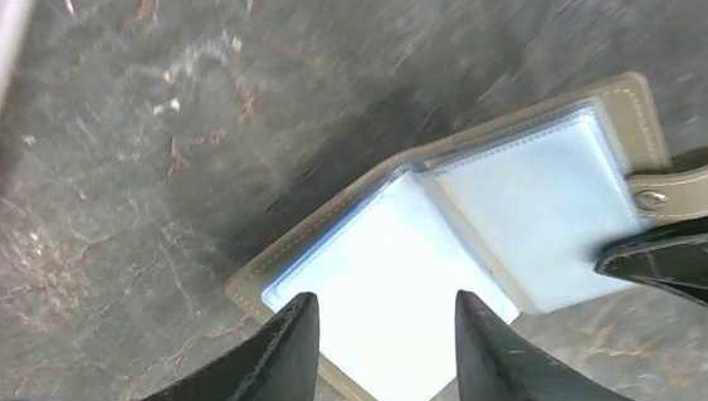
Q: How far away does the spot at pixel column 669, row 0 sit from the point where this was shot? A rough figure will do.
A: Roughly 27 cm from the viewpoint.
Q: How far away does the spot at pixel column 687, row 277 sit from the point where this was shot? A rough figure will do.
A: Roughly 19 cm from the viewpoint.
Q: How far away does the spot at pixel column 364, row 25 sit from the point where this was shot? A rough figure will do.
A: Roughly 22 cm from the viewpoint.
Q: How far away does the spot at pixel column 335, row 350 sit from the point where this was shot? A rough figure will do.
A: Roughly 21 cm from the viewpoint.
Q: How far away does the spot at pixel column 112, row 115 sit from the point where this was shot? A rough figure will do.
A: Roughly 19 cm from the viewpoint.
Q: How far away does the spot at pixel column 50, row 263 sit from the point where this was shot? A rough figure will do.
A: Roughly 19 cm from the viewpoint.
Q: What's the distance to the spot at pixel column 283, row 6 from the camera position? A rough figure will do.
A: 21 cm, roughly.
